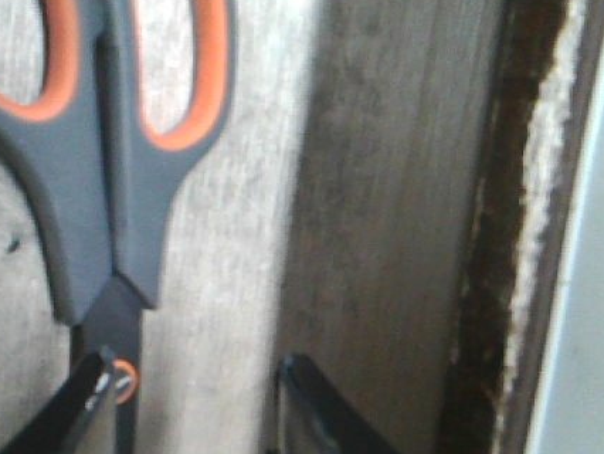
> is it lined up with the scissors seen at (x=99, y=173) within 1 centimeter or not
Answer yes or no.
No.
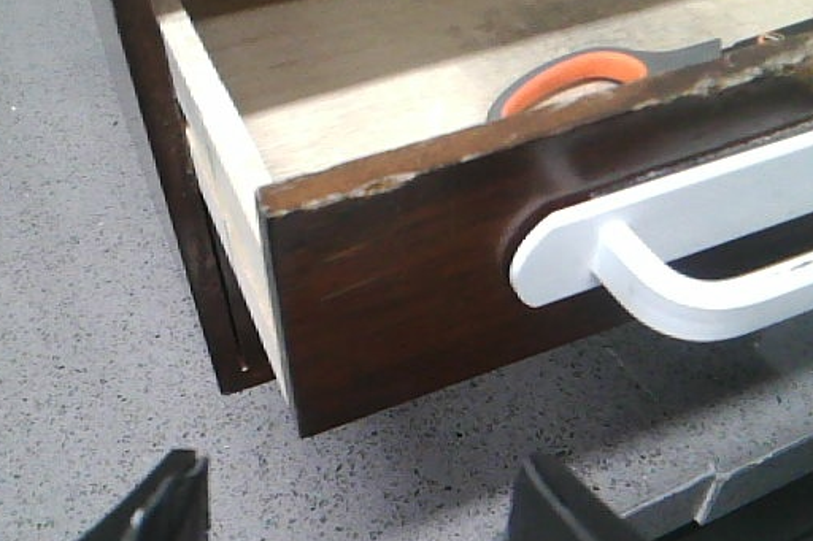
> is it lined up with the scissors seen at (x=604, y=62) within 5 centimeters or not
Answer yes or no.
No.
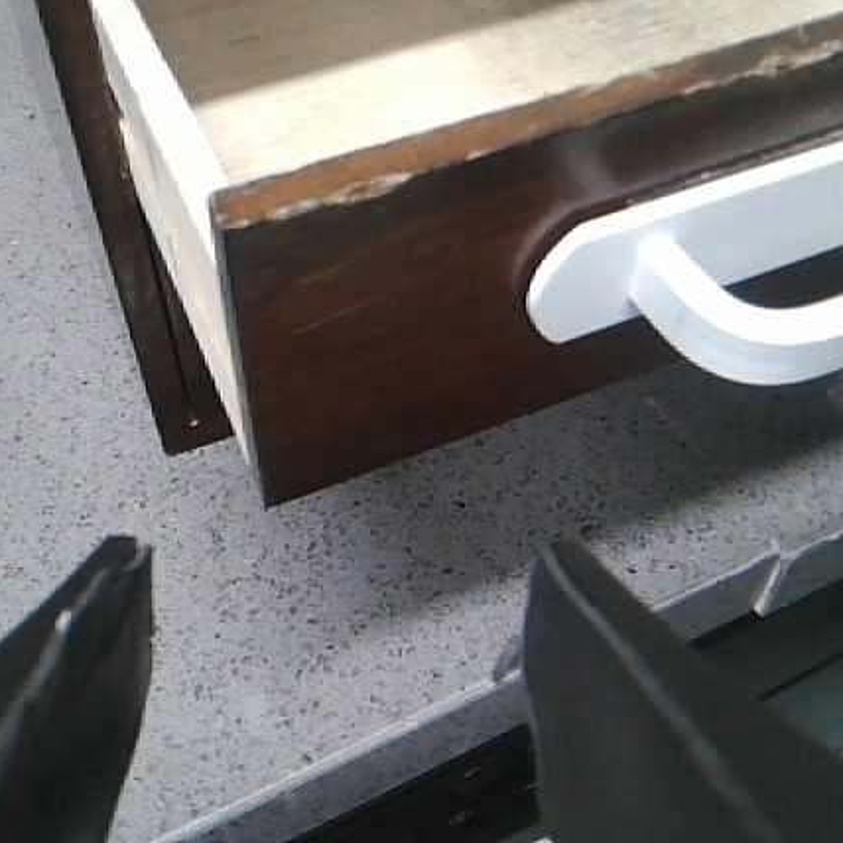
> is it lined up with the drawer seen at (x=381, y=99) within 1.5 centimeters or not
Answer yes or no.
No.
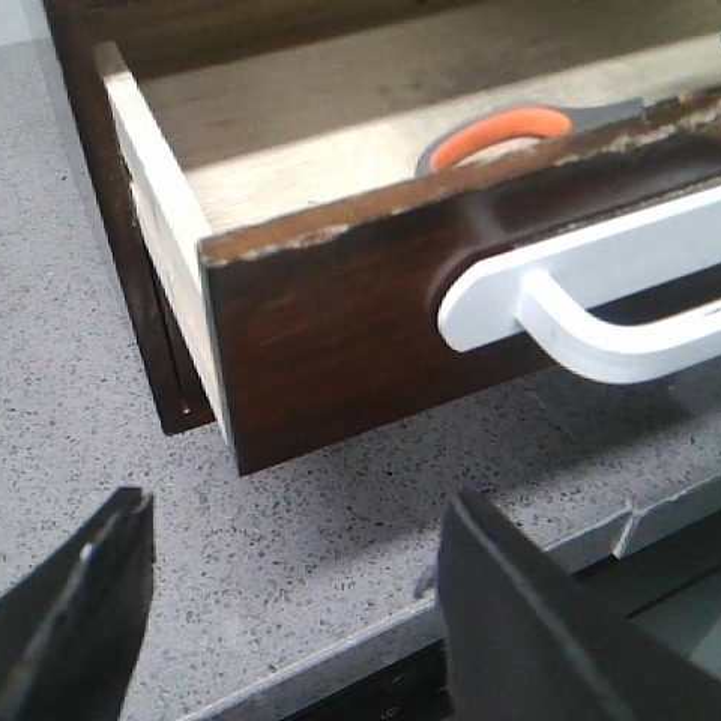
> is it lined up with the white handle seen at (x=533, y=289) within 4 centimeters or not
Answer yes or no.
No.
